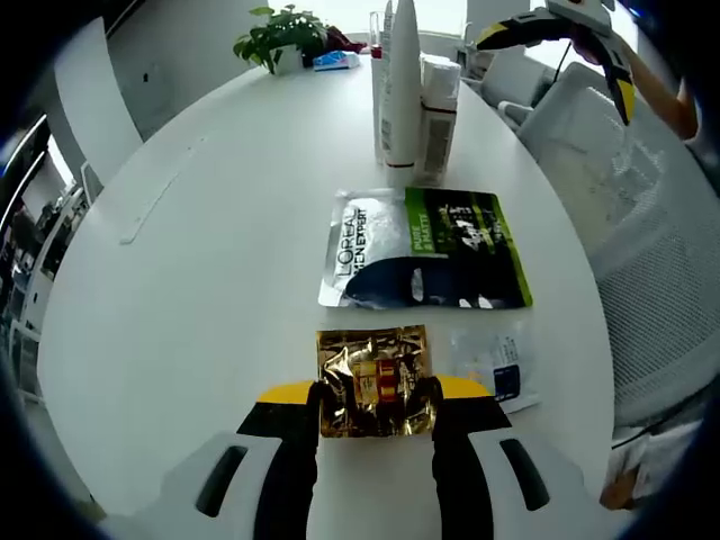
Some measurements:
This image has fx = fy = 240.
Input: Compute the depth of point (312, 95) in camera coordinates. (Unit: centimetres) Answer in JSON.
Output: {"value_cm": 41.4}
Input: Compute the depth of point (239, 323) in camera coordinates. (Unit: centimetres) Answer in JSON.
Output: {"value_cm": 15.4}
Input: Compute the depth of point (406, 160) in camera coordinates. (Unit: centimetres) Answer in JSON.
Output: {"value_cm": 18.1}
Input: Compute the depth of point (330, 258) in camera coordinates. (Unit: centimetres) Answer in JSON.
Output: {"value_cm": 17.5}
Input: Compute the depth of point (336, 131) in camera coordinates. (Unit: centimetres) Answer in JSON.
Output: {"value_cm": 29.2}
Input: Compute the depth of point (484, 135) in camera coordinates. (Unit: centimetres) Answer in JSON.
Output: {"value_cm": 28.3}
